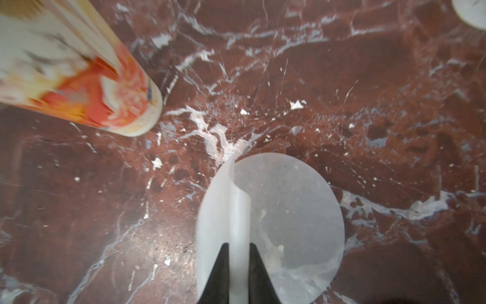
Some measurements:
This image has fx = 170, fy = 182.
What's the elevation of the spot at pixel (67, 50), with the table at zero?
9.2 cm
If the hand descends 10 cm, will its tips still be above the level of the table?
nope
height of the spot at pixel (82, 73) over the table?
8.1 cm
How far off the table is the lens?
15.8 cm
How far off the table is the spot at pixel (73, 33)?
9.3 cm
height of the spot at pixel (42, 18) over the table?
10.4 cm
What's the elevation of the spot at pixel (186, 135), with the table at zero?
0.0 cm
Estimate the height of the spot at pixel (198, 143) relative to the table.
0.0 cm
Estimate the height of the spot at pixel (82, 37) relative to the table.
8.9 cm
